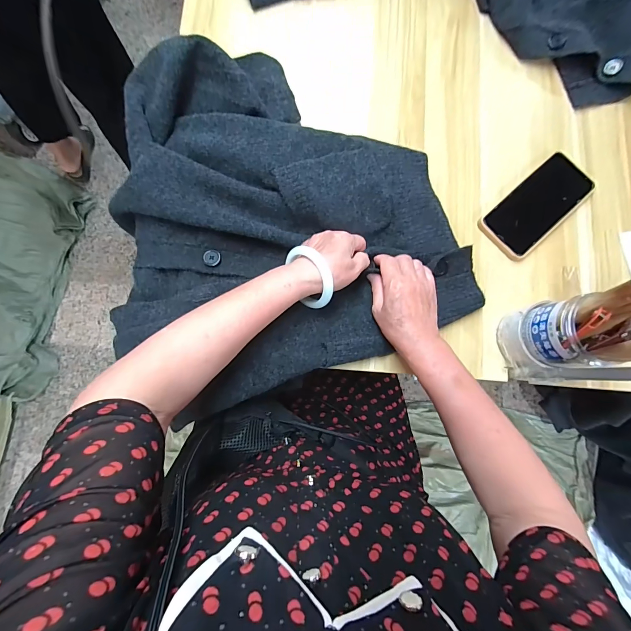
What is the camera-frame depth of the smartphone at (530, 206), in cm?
44.4
